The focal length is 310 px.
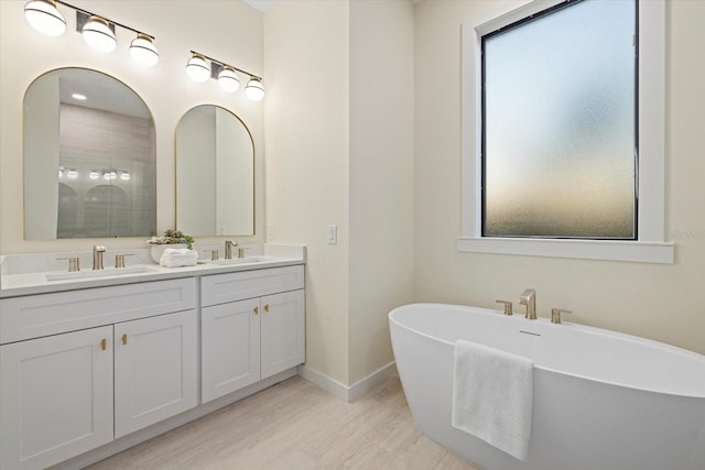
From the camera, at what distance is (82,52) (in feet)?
6.06

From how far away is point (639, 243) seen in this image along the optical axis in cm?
158

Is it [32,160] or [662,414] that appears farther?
[32,160]

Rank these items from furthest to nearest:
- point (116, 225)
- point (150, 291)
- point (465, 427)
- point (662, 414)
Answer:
1. point (116, 225)
2. point (150, 291)
3. point (465, 427)
4. point (662, 414)

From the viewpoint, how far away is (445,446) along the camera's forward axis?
1544 millimetres

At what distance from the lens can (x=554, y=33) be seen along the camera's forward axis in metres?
1.94

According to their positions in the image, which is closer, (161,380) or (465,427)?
(465,427)

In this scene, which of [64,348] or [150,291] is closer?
[64,348]

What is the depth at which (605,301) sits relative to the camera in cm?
170

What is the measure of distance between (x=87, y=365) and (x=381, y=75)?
7.82 ft

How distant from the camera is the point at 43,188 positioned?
1.73m

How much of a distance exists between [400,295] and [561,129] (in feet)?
5.03

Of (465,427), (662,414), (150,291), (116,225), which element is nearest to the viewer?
(662,414)

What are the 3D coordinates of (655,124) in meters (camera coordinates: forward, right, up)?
(1.53, 1.49, 0.54)

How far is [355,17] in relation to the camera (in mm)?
2016

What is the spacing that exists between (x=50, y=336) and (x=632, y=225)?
2869 mm

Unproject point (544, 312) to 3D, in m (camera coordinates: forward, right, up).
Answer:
(1.90, 1.17, -0.47)

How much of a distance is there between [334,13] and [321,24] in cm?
14

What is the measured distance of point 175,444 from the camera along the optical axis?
65.0 inches

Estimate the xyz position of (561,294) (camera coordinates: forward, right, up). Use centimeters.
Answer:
(184, 123, -35)

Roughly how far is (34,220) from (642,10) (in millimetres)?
3344

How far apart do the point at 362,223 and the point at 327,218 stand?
250 mm

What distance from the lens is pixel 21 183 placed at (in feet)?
5.47
